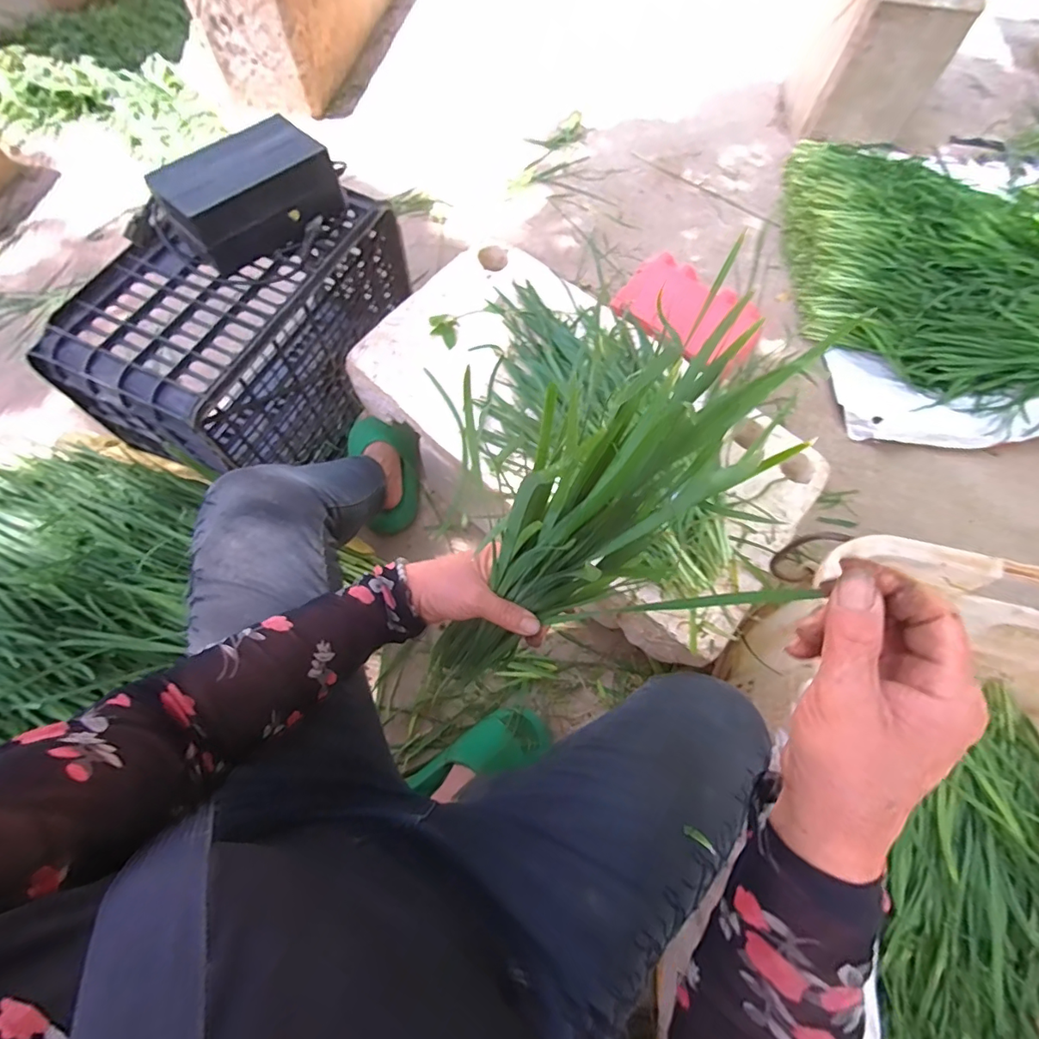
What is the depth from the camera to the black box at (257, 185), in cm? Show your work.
Opposite edges: (176, 229), (330, 157)
True size across the line of sight ≈ 23.3 cm
Size in the image = √((330 - 176)² + (229 - 157)²) = 170 px
Focal length ≈ 500 px
Distance = focal length × true size / size in the image = 500 × 23.3 / 170 = 68.5 cm
